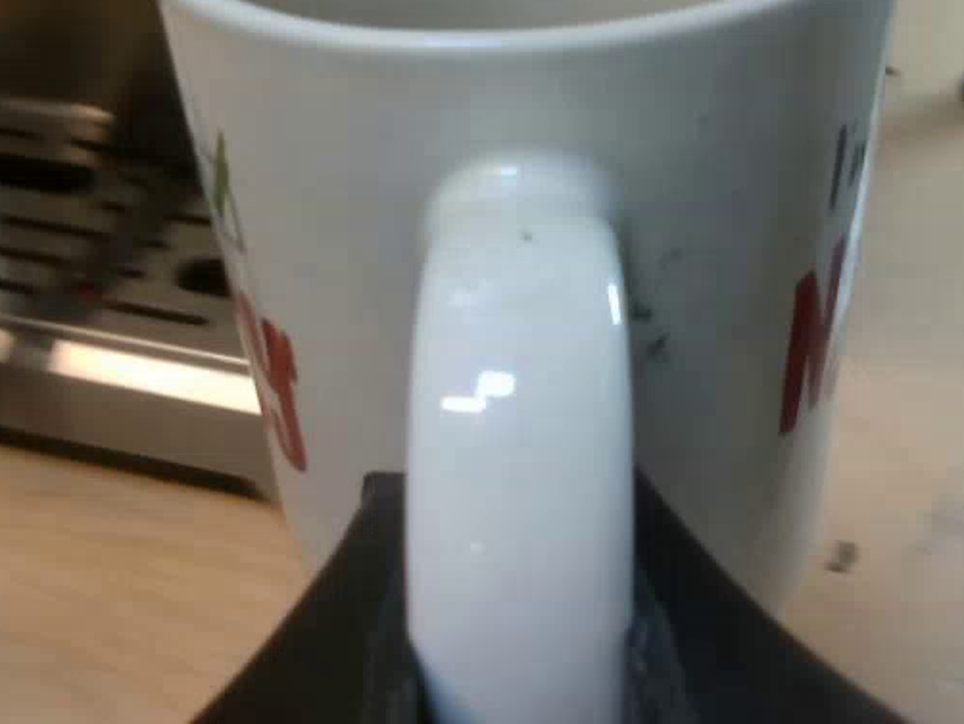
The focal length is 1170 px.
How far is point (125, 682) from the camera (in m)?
0.344
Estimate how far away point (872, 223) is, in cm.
50.8
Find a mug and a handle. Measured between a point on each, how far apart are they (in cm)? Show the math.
Mug: at (529, 70), depth ≈ 10.5 cm
Handle: at (519, 459), depth ≈ 8.6 cm
Difference in the image plane ≈ 3.2 cm
Depth difference = 10.5 - 8.6 = 1.9 cm
Distance = √(difference in the image plane² + depth difference²) = √(3.2² + 1.9²) = 3.7 cm
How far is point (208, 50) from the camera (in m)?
0.117
